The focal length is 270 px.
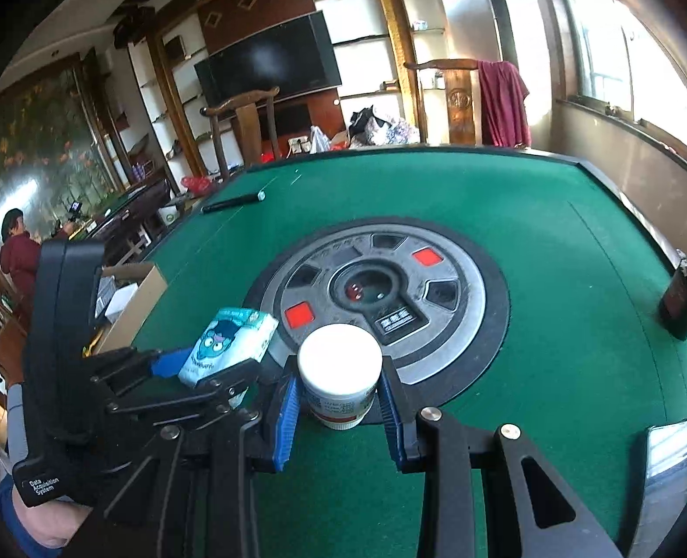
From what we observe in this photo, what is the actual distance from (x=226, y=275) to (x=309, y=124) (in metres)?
2.14

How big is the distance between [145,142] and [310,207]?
11.252 ft

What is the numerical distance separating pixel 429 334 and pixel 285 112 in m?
2.34

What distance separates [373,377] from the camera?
97 millimetres

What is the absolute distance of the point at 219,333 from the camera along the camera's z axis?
7.18 inches

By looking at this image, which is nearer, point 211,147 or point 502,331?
point 502,331

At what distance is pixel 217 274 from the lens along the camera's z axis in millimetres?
293

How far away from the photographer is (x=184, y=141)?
219.0 cm

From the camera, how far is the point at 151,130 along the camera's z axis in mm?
2182

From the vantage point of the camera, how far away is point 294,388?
0.09 meters

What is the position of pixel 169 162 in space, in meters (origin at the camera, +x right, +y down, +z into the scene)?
(-1.912, -1.333, 2.340)

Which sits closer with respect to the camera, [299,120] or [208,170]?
[299,120]

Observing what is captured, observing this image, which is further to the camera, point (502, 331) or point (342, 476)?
point (502, 331)

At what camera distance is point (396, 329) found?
0.607 ft

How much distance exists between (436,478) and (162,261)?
45.1 cm

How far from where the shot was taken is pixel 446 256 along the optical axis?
0.23 m

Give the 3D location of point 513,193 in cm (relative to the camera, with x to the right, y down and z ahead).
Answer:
(23.6, -12.2, 30.8)
